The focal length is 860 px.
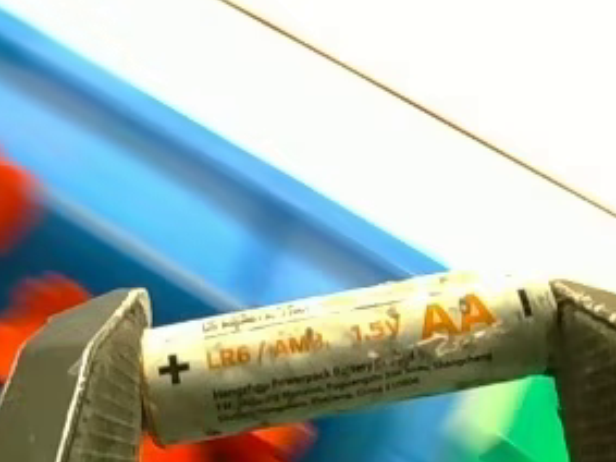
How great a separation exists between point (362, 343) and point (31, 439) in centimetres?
4.2

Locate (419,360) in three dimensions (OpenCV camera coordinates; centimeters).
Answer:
(1.3, 1.5, 10.0)

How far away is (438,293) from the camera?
102 mm

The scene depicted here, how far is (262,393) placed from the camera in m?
0.099

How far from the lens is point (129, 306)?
3.76 inches

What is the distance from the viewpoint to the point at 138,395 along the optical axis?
0.316 ft

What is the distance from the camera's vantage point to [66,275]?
23.7 cm

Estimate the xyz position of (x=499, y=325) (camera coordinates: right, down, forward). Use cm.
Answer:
(2.2, 1.1, 10.0)

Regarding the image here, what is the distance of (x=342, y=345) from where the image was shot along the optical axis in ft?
0.325

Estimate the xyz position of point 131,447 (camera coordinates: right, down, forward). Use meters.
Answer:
(-0.019, 0.023, 0.091)

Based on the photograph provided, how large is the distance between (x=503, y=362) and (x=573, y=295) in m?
0.011

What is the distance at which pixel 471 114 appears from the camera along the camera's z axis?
32.0 centimetres

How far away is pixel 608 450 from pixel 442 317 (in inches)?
0.94

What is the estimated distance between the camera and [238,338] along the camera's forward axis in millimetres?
100

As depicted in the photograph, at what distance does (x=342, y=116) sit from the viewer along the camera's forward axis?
30.7cm
